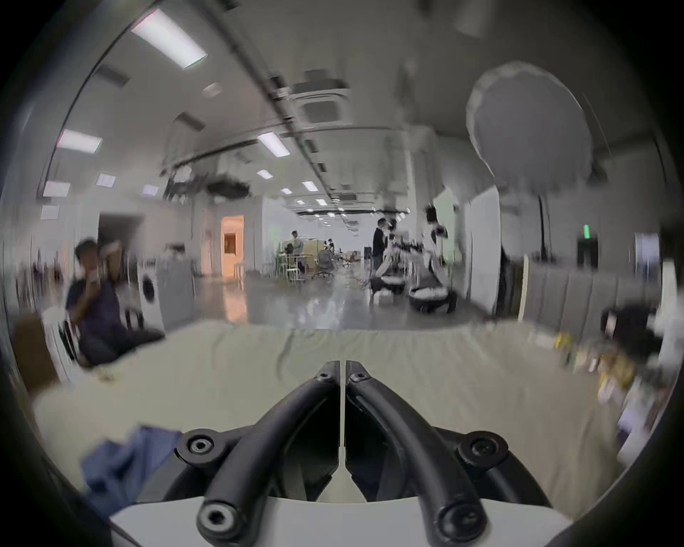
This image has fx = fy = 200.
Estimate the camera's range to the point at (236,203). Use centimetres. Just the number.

618.7

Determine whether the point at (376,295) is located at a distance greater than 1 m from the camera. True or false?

true

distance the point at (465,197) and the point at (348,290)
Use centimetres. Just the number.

494.3

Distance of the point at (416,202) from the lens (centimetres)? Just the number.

549.7

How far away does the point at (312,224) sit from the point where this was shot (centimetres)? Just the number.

680.3

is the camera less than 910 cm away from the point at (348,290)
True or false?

true

